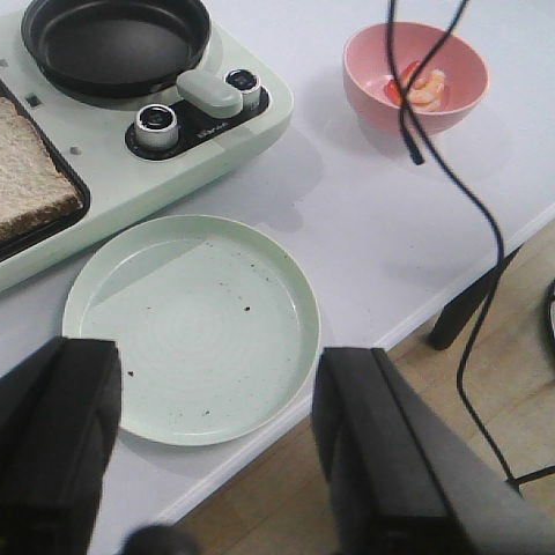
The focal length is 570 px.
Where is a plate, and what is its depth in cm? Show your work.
Location: (205, 305)
Endpoints: (136, 226), (258, 426)
Span in pixels = √((258 - 136)² + (426 - 226)²) = 234 px
Actual span ≈ 17.9 cm
Distance = focal length × actual span / span in pixels = 570 × 17.9 / 234 = 43.6 cm
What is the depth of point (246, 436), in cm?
38.4
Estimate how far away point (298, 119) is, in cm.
56.3
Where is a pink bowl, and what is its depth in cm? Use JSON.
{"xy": [367, 74], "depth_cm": 57.3}
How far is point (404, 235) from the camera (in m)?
0.489
